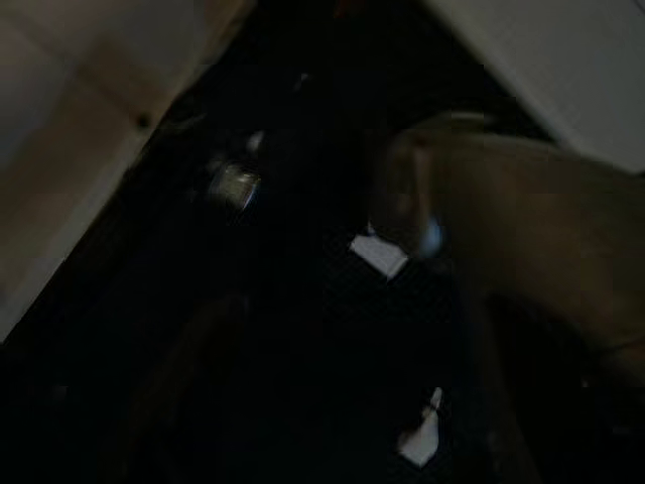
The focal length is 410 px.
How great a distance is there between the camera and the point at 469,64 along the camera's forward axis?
19.12 inches

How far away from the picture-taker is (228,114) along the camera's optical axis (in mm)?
445

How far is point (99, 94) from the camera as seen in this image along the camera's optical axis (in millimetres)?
413

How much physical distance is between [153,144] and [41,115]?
0.106 metres

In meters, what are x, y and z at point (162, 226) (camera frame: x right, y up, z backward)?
(-0.184, 0.016, -0.460)

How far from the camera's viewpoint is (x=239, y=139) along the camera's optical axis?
17.85 inches

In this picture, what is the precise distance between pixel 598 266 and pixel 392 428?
480 mm

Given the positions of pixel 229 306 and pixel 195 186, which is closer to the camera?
pixel 229 306

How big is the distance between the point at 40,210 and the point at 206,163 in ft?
0.569

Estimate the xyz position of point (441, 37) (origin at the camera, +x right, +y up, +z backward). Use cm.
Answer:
(13.2, 23.3, -47.0)

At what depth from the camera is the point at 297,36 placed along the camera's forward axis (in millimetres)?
439

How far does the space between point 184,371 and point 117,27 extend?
44.0cm

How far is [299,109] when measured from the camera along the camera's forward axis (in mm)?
459

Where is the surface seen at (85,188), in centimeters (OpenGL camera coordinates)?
(-25.2, 5.5, -42.8)

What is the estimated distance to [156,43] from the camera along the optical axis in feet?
1.357

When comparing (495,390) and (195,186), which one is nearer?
(495,390)

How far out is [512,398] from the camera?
98 mm

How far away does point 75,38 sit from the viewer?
1.301ft

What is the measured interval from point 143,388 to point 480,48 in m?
0.529

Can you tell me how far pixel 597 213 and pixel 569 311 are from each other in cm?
5.5

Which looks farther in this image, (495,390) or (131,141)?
(131,141)
